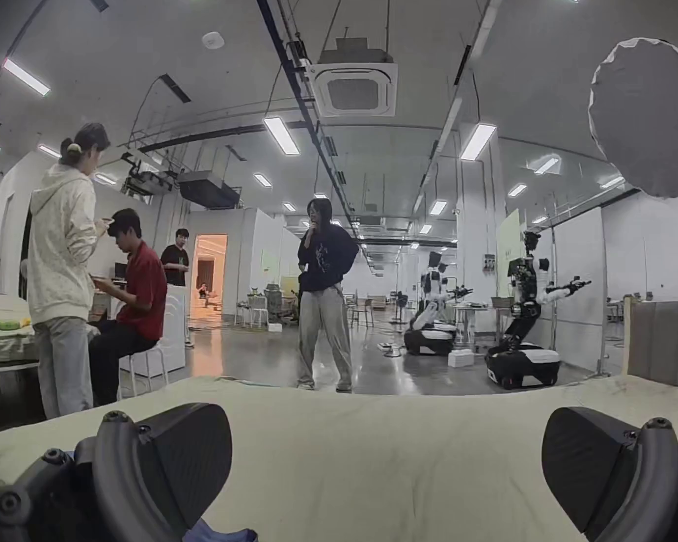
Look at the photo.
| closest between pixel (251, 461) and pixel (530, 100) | pixel (251, 461) |
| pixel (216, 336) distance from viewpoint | 5.07 meters |
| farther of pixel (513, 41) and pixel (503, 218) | pixel (503, 218) |
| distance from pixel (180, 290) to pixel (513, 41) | 6.08 meters |
